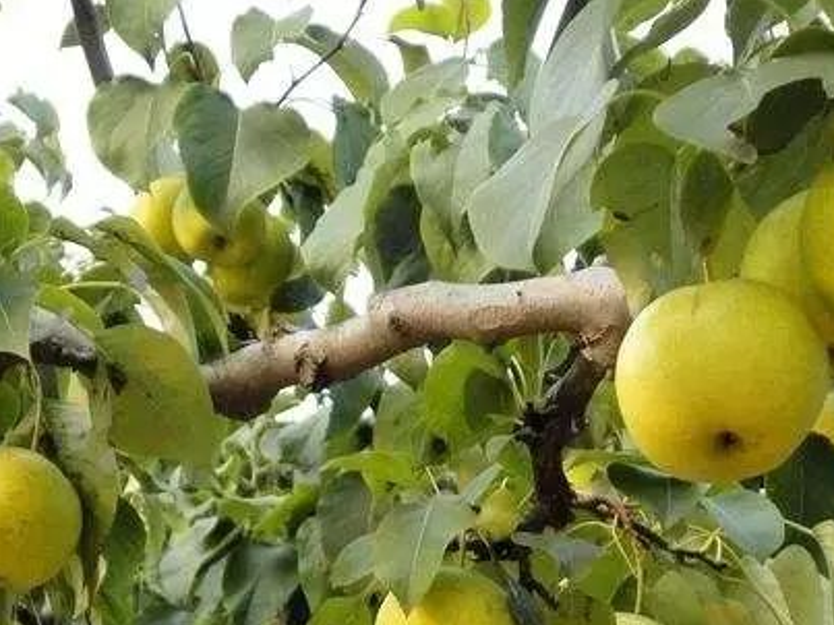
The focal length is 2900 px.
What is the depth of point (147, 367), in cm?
120.7
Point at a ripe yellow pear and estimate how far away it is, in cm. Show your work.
Position in the image: (721, 379)
Edges: (623, 417), (820, 342)
Size in the image = sqrt((820 - 623)^2 + (417 - 342)^2) = 211 px
Physical size: about 7.3 cm
Distance = focal length * physical size / size in the image = 2900 * 7.3 / 211 = 100.3 cm
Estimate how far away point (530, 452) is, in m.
1.30
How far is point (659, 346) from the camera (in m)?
1.02
